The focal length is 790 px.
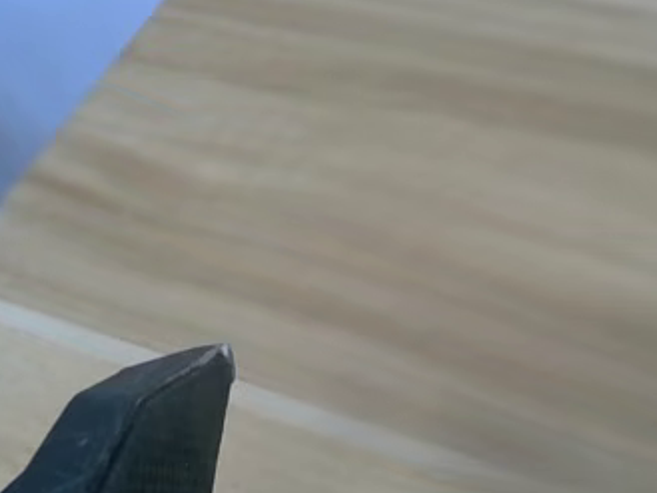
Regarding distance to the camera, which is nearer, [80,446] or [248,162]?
[80,446]

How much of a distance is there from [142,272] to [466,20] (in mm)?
139

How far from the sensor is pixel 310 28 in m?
0.28

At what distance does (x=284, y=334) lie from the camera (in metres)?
0.20

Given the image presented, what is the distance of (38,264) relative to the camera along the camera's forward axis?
0.23 m

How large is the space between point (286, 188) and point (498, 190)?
6.1 centimetres

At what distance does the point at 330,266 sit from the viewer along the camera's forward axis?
21.2 centimetres

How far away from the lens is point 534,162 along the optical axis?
0.22 metres

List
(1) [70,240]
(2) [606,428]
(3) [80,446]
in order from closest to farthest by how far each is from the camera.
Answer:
1. (3) [80,446]
2. (2) [606,428]
3. (1) [70,240]

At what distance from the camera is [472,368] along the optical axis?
18.3 centimetres

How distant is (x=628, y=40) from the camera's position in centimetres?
25.3

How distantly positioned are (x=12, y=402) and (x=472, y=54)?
170 millimetres

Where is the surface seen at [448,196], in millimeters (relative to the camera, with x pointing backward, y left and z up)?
(-221, -34, 14)

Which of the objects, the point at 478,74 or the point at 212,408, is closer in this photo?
the point at 212,408

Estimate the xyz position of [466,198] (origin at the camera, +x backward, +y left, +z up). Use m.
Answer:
(-0.219, -0.039, 0.013)

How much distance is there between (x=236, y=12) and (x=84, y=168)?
8.7 centimetres

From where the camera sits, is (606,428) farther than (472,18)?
No

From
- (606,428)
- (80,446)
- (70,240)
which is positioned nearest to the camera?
(80,446)

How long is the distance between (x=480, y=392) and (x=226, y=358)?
0.09 m

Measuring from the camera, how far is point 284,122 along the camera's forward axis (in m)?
0.25

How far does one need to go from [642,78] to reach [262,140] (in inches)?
4.72

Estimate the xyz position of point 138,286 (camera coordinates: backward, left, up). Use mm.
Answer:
(-217, 50, -11)

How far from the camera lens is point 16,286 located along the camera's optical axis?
0.739 ft
